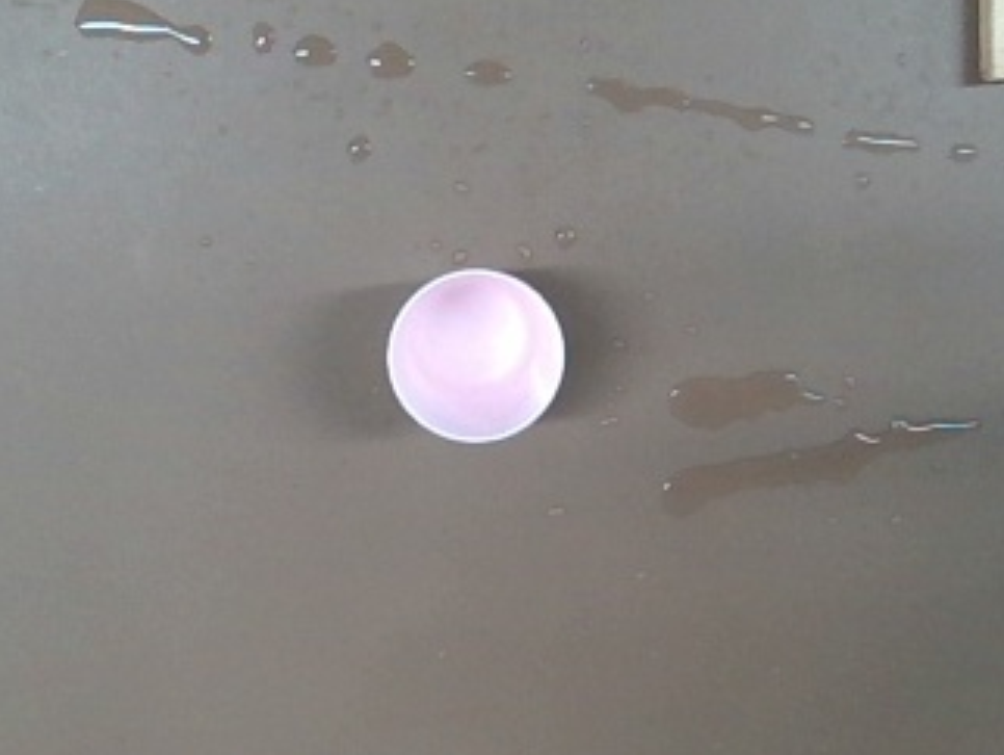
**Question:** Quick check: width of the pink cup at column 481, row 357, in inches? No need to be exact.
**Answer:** 3

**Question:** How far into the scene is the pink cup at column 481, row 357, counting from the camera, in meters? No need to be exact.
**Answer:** 0.58

